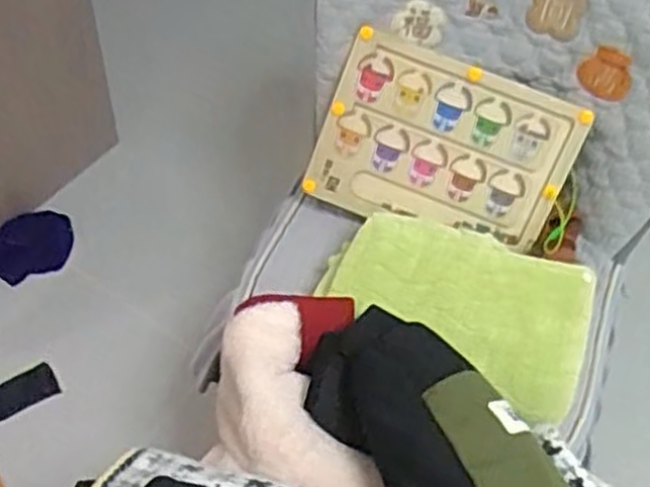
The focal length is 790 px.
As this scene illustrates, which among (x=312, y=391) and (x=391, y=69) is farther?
(x=391, y=69)

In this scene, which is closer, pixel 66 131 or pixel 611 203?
pixel 611 203

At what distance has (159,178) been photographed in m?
1.629

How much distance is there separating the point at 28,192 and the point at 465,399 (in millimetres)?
1040

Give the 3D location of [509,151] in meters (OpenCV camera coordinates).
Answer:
(0.218, -0.109, 0.938)

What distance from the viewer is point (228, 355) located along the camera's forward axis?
79.1cm

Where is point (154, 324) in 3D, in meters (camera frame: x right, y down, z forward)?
(-0.305, 0.145, 1.395)

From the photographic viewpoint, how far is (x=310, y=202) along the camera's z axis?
100.8 centimetres

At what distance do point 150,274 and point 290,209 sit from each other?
51.8 cm

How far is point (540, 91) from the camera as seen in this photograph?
3.022 feet

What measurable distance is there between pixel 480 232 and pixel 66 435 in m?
0.799

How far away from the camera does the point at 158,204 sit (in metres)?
1.582

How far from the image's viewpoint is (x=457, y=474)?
25.52 inches

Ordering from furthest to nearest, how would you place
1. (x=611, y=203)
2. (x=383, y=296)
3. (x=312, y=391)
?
(x=611, y=203) > (x=383, y=296) > (x=312, y=391)

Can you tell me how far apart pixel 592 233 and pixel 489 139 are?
0.616 ft

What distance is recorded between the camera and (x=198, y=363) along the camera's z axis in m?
0.959

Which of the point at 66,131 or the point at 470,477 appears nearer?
the point at 470,477

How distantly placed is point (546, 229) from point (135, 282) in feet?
2.558

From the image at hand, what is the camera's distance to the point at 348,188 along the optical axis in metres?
0.979

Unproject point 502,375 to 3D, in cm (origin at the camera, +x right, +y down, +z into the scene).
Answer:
(18.4, 13.7, 82.4)

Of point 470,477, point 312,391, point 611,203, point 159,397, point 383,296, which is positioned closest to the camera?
point 470,477

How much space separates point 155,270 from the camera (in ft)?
4.779

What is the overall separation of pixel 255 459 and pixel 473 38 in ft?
1.761
